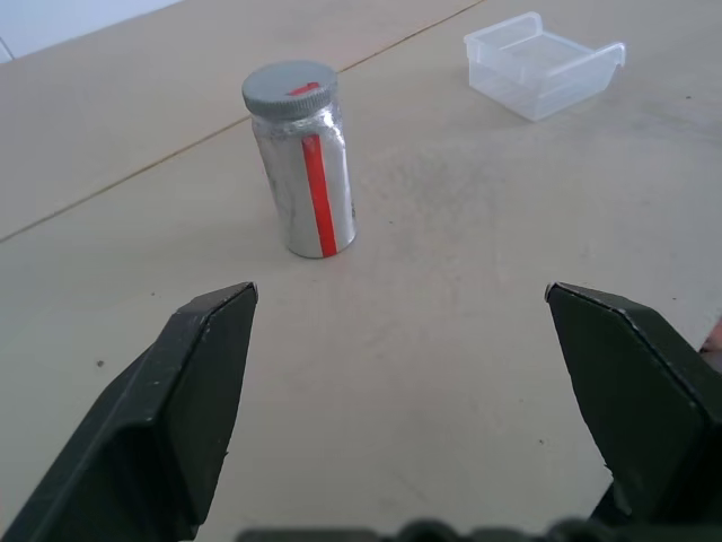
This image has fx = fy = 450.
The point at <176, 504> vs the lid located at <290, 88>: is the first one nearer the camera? yes
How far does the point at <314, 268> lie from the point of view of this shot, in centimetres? about 25.8 cm
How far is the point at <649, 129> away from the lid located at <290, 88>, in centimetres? about 27.0 cm
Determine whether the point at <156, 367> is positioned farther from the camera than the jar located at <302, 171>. no
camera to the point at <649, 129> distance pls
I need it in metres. about 0.323 m
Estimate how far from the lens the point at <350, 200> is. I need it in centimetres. about 25.3 cm
